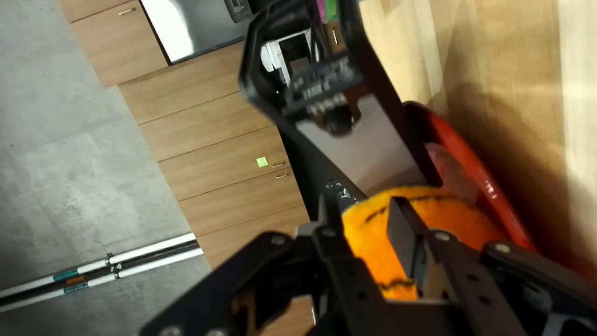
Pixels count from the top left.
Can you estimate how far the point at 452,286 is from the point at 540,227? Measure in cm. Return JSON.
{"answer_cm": 12.0}

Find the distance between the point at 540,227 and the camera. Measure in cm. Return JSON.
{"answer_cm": 17.4}

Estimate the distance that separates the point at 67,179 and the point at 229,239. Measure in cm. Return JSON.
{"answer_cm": 145.4}

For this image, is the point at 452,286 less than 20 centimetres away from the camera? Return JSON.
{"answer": true}

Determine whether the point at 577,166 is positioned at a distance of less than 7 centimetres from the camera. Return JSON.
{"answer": false}

